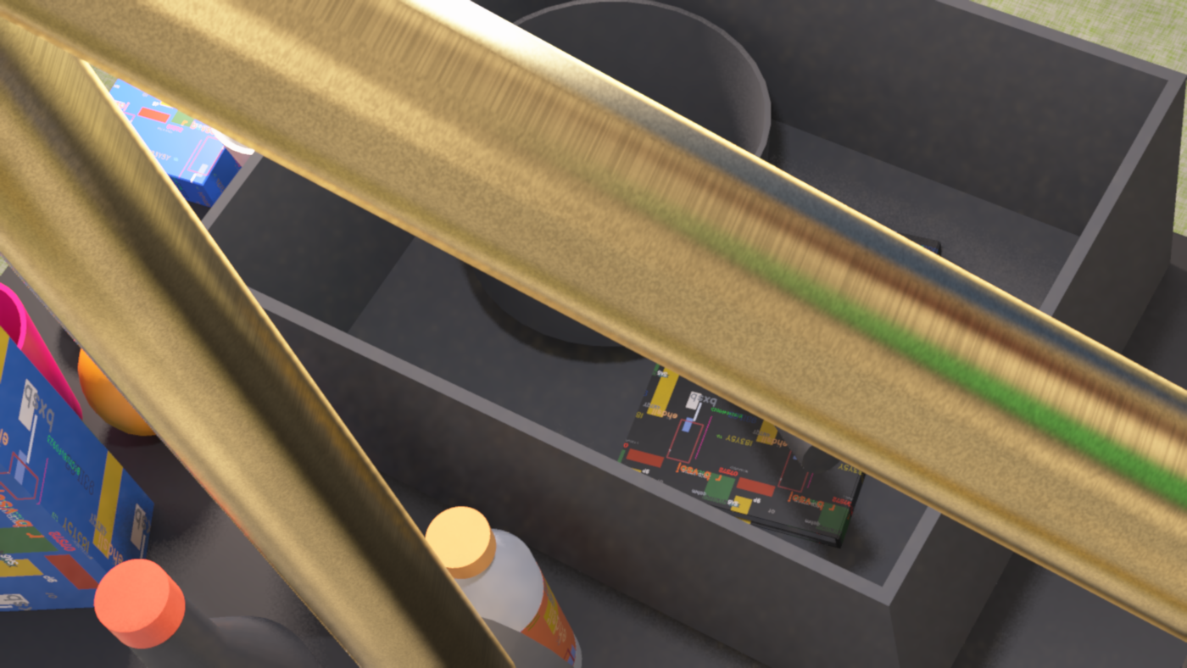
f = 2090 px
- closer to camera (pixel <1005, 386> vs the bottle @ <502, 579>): pixel <1005, 386>
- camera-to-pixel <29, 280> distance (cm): 55.1
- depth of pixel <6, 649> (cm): 114.5
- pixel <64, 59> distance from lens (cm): 50.7
